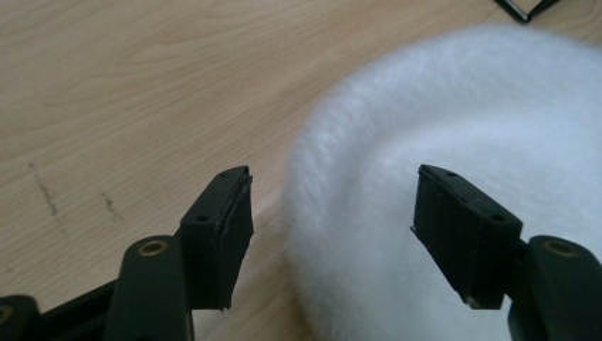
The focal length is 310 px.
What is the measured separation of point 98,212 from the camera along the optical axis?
138 mm

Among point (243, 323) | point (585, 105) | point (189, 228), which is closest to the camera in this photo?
point (189, 228)

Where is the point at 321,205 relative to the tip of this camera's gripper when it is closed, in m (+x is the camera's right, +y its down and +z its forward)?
(0.000, 0.009, 0.030)

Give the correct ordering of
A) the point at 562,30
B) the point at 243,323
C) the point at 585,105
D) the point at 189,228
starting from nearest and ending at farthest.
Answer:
the point at 189,228 < the point at 243,323 < the point at 585,105 < the point at 562,30

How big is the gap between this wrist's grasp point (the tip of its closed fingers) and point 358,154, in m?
0.040

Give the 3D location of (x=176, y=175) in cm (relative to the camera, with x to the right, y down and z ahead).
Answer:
(-5.9, 0.2, 14.5)

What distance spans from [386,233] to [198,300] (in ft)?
0.304

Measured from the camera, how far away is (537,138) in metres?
0.150

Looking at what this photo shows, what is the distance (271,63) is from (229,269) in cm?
12.2

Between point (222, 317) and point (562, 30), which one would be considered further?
point (562, 30)

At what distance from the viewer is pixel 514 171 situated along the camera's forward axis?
0.148 metres

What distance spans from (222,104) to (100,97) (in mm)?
62

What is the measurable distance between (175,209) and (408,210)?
10.6 cm

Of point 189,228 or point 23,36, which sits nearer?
point 189,228

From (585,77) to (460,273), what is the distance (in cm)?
13.7

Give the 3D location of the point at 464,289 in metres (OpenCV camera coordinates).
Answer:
(0.040, 0.029, 0.075)

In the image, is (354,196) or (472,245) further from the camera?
(354,196)

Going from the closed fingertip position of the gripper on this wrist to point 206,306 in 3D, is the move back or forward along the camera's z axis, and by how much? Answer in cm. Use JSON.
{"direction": "back", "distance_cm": 4.0}

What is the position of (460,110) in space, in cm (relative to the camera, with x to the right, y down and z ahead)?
(7.8, -3.0, 15.1)

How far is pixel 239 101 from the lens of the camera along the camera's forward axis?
15.9 cm

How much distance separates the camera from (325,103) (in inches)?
6.33

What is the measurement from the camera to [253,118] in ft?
0.512

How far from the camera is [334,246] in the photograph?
13.8cm

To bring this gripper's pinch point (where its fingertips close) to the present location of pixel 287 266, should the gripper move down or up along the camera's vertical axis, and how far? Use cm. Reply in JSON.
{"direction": "down", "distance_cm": 3.4}

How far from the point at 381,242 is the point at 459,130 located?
0.068m

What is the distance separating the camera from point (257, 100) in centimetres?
16.0

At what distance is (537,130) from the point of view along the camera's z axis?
151 mm
